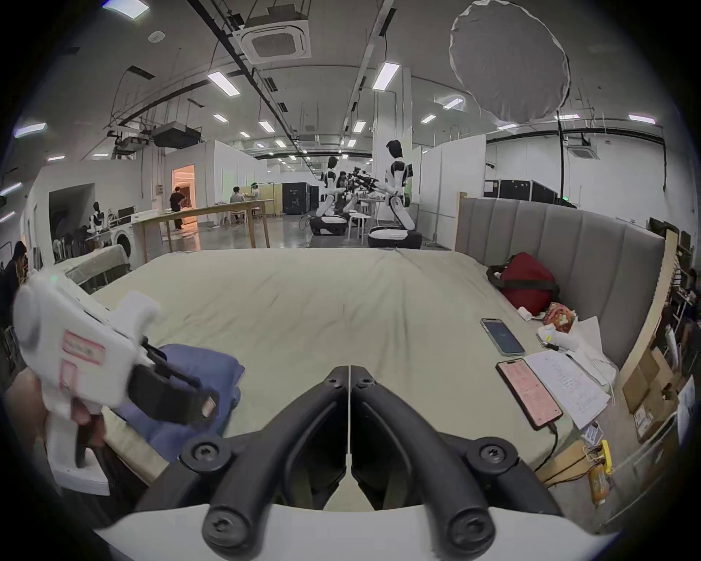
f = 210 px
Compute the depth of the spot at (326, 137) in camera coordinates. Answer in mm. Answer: 7050mm
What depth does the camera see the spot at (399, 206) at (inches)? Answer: 98.0in
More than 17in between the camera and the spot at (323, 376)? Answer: no
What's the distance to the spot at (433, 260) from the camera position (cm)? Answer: 95.8cm
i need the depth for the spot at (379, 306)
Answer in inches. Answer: 21.3in
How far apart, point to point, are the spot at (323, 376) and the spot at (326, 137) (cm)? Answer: 901.6cm
